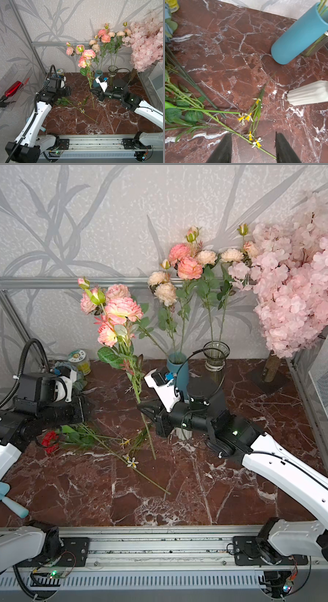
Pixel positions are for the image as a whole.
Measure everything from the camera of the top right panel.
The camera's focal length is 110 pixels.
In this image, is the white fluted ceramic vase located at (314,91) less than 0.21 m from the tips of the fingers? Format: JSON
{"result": false}
